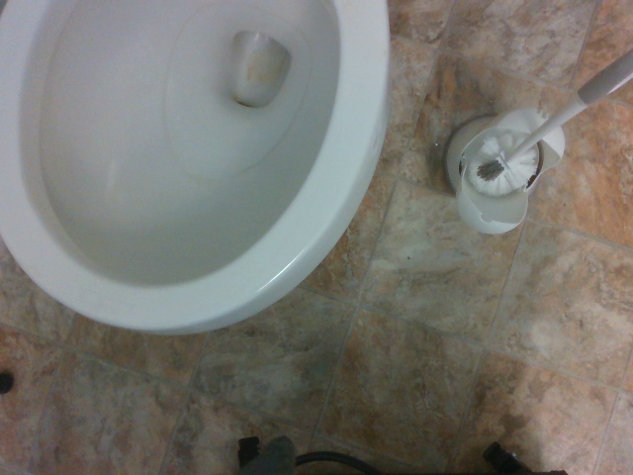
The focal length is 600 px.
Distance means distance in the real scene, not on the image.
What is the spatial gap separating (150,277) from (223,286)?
0.271ft

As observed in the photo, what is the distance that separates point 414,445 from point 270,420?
8.27 inches

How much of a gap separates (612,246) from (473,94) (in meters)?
0.294

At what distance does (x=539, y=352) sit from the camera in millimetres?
859

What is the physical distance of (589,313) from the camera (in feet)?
2.816

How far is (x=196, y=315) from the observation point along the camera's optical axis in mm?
511

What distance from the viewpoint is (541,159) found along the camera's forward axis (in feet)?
2.535

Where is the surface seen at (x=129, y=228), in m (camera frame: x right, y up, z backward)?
(-0.198, 0.003, -0.632)

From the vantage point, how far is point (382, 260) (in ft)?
2.875

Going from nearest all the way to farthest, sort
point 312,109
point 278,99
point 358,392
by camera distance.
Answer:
1. point 312,109
2. point 278,99
3. point 358,392

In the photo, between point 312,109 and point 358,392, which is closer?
point 312,109

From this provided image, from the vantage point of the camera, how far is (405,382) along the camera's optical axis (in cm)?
86.7

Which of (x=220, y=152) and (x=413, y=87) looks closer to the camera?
(x=220, y=152)

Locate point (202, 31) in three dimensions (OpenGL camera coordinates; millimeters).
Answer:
(-136, 234, -708)

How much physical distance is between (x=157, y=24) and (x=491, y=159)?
427 millimetres

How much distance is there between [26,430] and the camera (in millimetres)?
894

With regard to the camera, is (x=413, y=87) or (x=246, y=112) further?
(x=413, y=87)

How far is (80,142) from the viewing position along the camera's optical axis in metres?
0.618

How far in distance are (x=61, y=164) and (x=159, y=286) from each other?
0.577 feet

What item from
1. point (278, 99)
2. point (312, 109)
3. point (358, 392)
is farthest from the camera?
point (358, 392)

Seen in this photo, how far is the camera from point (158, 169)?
2.221 feet

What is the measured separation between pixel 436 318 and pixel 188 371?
1.215ft

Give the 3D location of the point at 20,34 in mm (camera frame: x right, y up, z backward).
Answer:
(-267, 176, -542)
